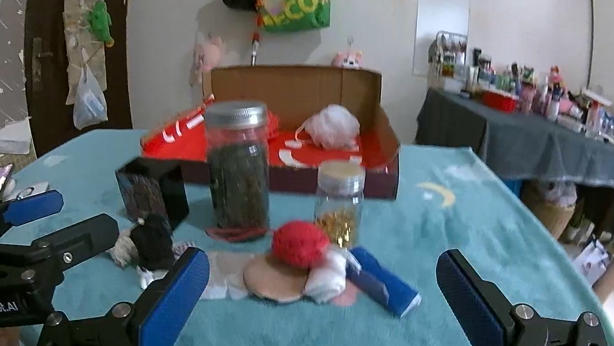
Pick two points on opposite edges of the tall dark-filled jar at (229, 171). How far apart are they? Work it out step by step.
Actual span ~ 5.3 cm
Edges: (208, 171), (268, 171)
Span in the image = 268 - 208 = 60 px
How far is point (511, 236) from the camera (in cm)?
26.5
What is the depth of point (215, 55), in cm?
128.1
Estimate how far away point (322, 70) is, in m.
0.52
